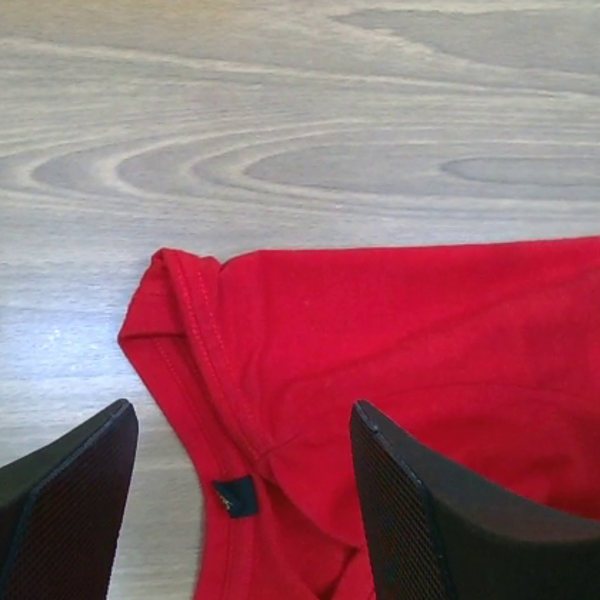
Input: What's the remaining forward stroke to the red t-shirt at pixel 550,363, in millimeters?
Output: Roughly 80 millimeters
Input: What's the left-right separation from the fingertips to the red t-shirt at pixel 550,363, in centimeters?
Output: Right: 14.2 centimeters
